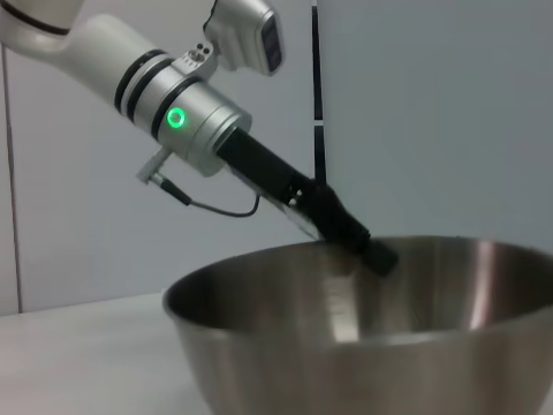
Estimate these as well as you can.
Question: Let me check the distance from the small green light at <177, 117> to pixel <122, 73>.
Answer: About 2.0 in.

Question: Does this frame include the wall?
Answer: Yes.

